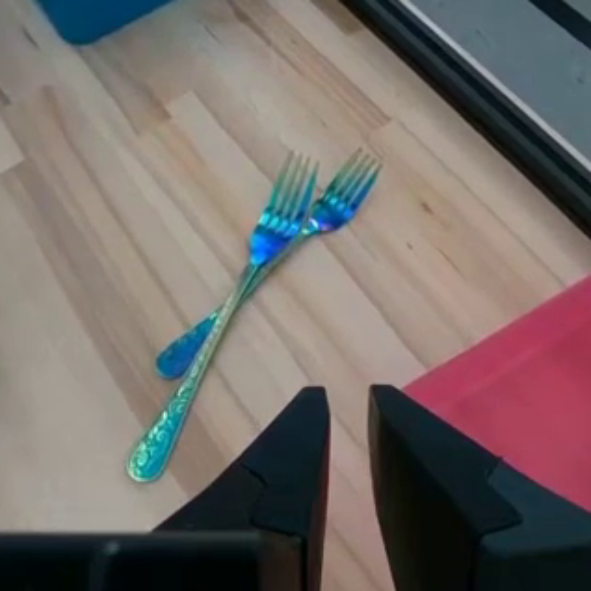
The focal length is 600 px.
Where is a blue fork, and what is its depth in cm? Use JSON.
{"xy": [287, 210], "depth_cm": 37.2}
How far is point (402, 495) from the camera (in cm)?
8.4
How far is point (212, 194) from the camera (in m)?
0.383
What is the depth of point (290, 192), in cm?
38.0
